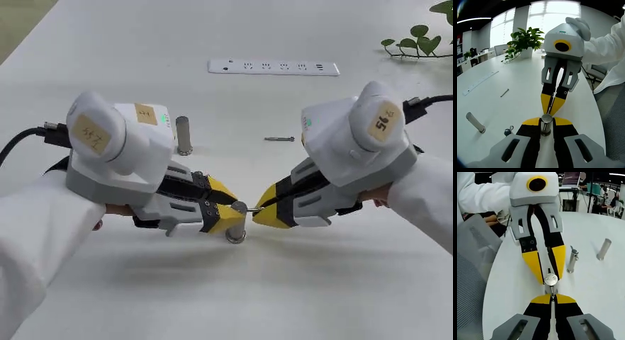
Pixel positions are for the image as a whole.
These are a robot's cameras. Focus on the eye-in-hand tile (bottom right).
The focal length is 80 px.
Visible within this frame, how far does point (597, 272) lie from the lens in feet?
0.566

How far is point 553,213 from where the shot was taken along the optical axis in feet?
0.410

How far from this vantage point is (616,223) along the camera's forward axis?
0.368 meters

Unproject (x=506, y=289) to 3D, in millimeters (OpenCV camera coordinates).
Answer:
(-83, 78, 173)

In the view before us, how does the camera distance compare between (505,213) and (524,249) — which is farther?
(505,213)

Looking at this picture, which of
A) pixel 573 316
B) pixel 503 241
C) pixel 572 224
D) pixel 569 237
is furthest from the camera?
pixel 572 224

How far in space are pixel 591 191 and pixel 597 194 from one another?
12.1 cm

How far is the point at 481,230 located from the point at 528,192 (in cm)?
24.1

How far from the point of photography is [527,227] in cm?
11.4

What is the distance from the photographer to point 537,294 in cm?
16.0

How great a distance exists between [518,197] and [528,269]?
0.531 ft

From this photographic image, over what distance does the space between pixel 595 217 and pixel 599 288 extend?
488mm

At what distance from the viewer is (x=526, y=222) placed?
0.116 m

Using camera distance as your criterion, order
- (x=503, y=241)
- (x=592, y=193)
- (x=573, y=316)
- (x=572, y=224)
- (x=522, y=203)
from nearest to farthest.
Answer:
(x=573, y=316)
(x=522, y=203)
(x=503, y=241)
(x=572, y=224)
(x=592, y=193)

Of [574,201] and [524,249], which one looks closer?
[524,249]

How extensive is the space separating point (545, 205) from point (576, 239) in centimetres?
18.7

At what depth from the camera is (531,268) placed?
0.349 ft

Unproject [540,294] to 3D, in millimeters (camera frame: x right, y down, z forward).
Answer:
(-2, 78, 160)

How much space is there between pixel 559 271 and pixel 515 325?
0.089m

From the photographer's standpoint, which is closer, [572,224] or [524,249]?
[524,249]

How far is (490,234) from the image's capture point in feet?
0.888

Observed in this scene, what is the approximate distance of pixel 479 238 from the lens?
0.226m

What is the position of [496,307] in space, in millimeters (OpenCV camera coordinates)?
(-104, 114, 142)
